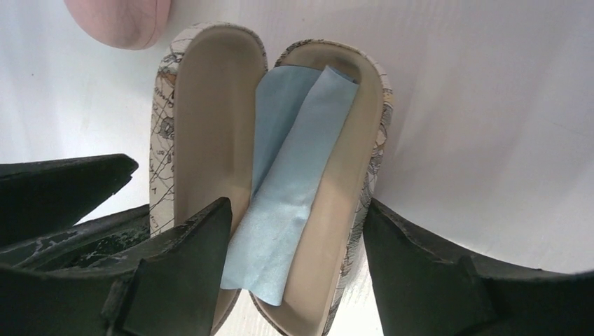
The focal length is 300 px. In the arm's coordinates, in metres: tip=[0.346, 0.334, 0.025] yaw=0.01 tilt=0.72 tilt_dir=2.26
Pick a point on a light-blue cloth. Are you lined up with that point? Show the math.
Light-blue cloth: at (263, 245)
Going straight down, the gripper lands at: (295, 202)
Gap right in the picture ≈ -0.008 m
Gap up in the picture ≈ -0.016 m
Picture right, in the arm's axes = (cos(yaw), sin(yaw)) = (cos(0.01), sin(0.01)) = (1.000, 0.010)
Picture up, in the arm's axes = (-sin(yaw), cos(yaw)) = (-0.010, 1.000)
Move = gap right × picture right + gap up × picture up = -0.008 × (1.000, 0.010) + (-0.016) × (-0.010, 1.000) = (-0.008, -0.016) m
New position = tip + move = (0.346, 0.334) + (-0.008, -0.016) = (0.338, 0.318) m
Length of the move = √((-0.008)² + (-0.016)²) = 0.018 m
Lined up (within 0.02 m)? 0.018 < 0.02, so yes
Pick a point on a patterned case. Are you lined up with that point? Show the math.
Patterned case: at (162, 120)
Going straight down, the gripper lands at: (295, 202)
Gap right in the picture ≈ -0.018 m
Gap up in the picture ≈ 0.049 m
Picture right, in the arm's axes = (cos(yaw), sin(yaw)) = (cos(0.01), sin(0.01)) = (1.000, 0.010)
Picture up, in the arm's axes = (-sin(yaw), cos(yaw)) = (-0.010, 1.000)
Move = gap right × picture right + gap up × picture up = -0.018 × (1.000, 0.010) + 0.049 × (-0.010, 1.000) = (-0.018, 0.049) m
New position = tip + move = (0.346, 0.334) + (-0.018, 0.049) = (0.328, 0.383) m
Length of the move = √((-0.018)² + 0.049²) = 0.052 m
Lined up (within 0.02 m)? 0.052 ≥ 0.02, so no
